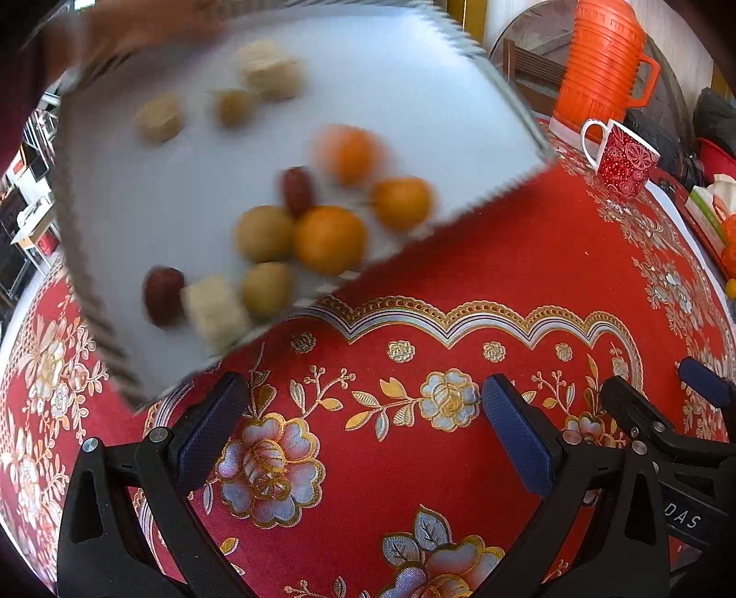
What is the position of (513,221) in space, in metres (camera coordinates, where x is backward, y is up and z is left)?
(-0.180, 0.058, -0.108)

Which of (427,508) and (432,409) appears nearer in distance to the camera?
(427,508)

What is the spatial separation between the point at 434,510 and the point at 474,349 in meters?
0.07

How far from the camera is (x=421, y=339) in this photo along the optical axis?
5.02 inches

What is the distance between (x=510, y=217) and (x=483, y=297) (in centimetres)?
8.4

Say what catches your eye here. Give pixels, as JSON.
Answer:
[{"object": "white tray", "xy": [415, 93]}]

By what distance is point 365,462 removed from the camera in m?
0.10

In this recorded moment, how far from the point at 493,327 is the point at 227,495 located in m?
0.14

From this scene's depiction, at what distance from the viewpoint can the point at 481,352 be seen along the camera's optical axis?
0.404ft

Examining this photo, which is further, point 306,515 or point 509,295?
point 509,295

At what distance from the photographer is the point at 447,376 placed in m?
0.12

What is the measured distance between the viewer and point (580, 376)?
0.11m

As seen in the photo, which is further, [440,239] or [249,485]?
[440,239]

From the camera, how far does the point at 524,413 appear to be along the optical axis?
76mm

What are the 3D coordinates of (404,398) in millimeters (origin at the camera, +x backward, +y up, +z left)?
(-112, -40, -16)

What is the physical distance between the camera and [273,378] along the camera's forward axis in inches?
4.57

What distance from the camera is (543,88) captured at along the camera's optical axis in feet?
1.97

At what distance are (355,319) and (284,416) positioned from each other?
2.19 inches
